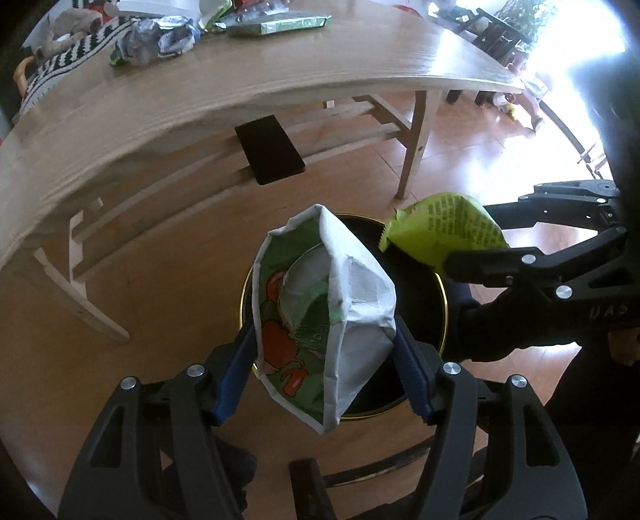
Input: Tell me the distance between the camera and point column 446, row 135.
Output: 82.0 centimetres
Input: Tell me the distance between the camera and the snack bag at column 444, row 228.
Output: 11.5 centimetres
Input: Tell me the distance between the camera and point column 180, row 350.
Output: 44.1 centimetres
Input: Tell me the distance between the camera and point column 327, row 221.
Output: 8.5 centimetres
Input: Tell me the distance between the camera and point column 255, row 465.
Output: 36.2 centimetres
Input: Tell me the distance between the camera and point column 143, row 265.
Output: 49.6 centimetres
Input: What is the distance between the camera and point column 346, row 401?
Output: 8.7 centimetres
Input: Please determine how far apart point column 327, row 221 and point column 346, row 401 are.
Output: 7.1 centimetres
